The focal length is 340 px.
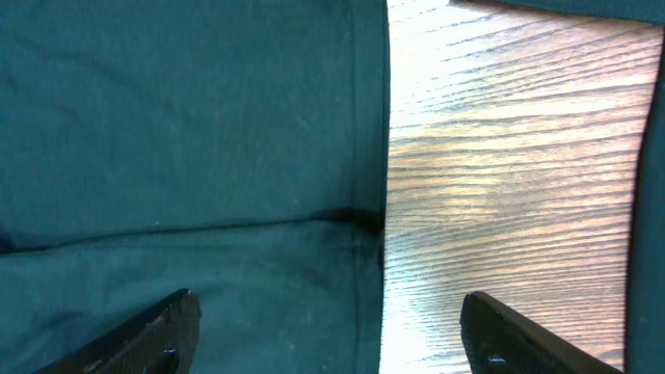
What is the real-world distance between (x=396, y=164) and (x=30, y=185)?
27.5cm

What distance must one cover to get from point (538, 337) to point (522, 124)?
16.1 cm

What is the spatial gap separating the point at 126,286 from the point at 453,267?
0.796 ft

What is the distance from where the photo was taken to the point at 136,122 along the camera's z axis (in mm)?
235

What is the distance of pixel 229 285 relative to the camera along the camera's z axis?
0.25 metres

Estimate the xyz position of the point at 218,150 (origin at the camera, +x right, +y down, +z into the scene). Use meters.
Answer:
(-0.075, -0.024, 0.228)

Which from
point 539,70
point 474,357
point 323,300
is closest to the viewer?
point 474,357

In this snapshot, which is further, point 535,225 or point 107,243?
point 107,243

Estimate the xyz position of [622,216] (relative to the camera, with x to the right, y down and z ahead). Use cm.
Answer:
(17.2, 1.8, 19.5)

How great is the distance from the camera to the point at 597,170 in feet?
0.63

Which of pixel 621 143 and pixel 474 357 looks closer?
pixel 474 357

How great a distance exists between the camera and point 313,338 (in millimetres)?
244

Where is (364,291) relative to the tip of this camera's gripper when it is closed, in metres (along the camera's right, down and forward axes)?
(0.024, 0.038, 0.136)

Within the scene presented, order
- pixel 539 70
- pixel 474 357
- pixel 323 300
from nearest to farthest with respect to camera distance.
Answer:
pixel 474 357 < pixel 539 70 < pixel 323 300

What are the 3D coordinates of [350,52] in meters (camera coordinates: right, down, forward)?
(0.013, -0.080, 0.202)

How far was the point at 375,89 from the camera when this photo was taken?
204 millimetres

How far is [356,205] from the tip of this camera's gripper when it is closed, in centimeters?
12.9

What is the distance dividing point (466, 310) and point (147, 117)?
0.758ft

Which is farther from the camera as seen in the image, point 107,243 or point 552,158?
point 107,243

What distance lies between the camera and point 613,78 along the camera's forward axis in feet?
0.60

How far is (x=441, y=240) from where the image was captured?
0.708 feet

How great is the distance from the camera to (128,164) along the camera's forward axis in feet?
0.79

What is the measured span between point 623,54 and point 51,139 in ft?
1.22

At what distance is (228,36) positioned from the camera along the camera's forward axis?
213 millimetres

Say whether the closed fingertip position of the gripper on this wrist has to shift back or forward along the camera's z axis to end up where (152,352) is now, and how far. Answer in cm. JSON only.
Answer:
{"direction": "back", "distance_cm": 2.4}

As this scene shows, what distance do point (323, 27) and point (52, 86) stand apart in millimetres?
199

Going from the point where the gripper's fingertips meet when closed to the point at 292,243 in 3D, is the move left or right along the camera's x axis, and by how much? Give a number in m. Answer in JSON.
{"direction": "left", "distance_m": 0.025}
